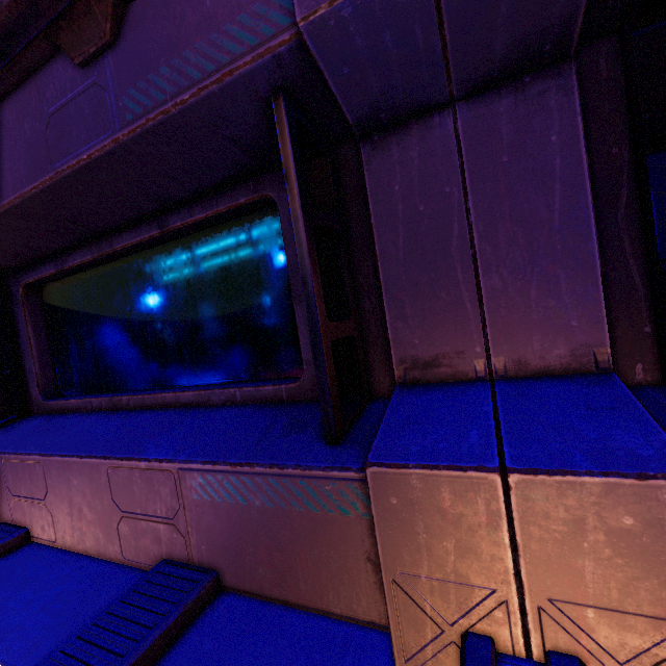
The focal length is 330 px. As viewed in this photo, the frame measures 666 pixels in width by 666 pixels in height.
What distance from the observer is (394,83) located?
133 cm

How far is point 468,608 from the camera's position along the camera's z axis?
3.45ft

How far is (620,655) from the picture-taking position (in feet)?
2.95

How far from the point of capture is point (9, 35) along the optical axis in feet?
5.34

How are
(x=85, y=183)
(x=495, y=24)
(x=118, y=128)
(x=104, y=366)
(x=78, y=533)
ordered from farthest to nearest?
(x=104, y=366)
(x=78, y=533)
(x=85, y=183)
(x=118, y=128)
(x=495, y=24)

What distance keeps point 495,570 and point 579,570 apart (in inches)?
8.5

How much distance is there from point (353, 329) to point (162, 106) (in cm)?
139

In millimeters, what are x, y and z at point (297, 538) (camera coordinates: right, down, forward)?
(-158, 906, 1469)

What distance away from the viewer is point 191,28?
4.74 feet

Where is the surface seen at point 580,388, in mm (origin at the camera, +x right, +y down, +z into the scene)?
(922, 208, 1242)

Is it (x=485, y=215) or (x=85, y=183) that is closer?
(x=485, y=215)

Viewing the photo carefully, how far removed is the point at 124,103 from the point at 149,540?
233cm

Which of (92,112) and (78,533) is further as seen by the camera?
(78,533)

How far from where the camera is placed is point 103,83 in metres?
1.70

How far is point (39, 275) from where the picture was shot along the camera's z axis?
3.04 m

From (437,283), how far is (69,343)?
3530mm

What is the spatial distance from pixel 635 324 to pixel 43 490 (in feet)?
11.7

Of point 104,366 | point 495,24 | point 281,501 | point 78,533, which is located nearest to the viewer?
point 495,24

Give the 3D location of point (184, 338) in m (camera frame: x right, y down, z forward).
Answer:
(-1.16, 0.04, 2.62)

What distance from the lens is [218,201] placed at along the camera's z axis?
2.14 m

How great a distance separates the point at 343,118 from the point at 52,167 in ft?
5.64

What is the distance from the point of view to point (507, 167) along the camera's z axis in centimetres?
137

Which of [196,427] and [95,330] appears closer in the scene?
[196,427]
